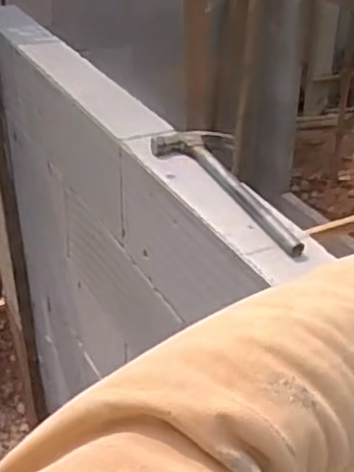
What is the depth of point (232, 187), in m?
0.893
